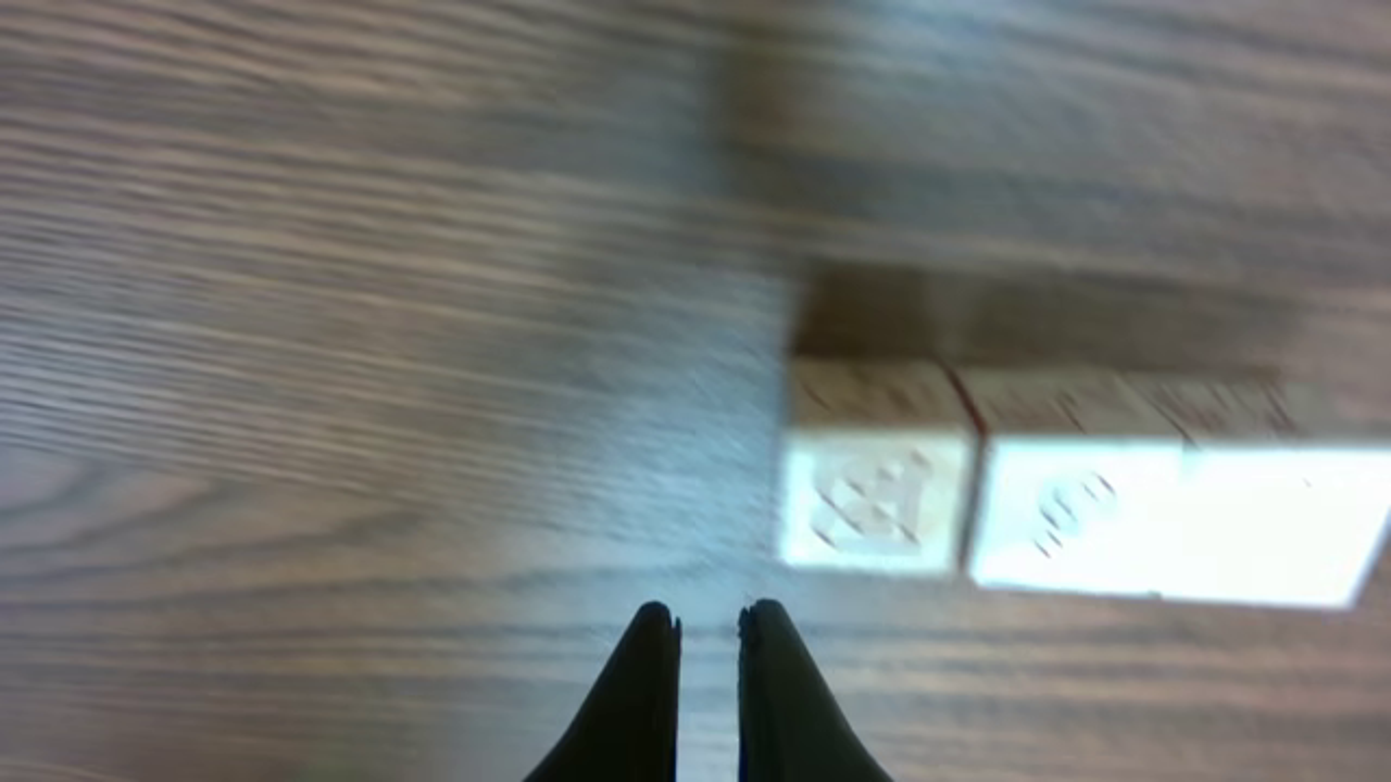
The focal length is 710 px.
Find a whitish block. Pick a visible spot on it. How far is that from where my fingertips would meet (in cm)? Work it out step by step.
Where the fingertips would meet: at (691, 642), depth ≈ 9.5 cm
Whitish block: at (881, 437), depth ≈ 11.2 cm
Ahead = object depth - fingertip depth = 11.2 - 9.5 = 1.7 cm
Right of the fingertips ≈ 3.0 cm
Down from the fingertips ≈ -2.7 cm
Distance = √(ahead² + right² + down²) = √(1.7² + 3.0² + (-2.7)²) = 4.4 cm
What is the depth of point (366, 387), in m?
0.155
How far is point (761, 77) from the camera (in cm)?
12.0
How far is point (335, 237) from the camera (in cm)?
14.1
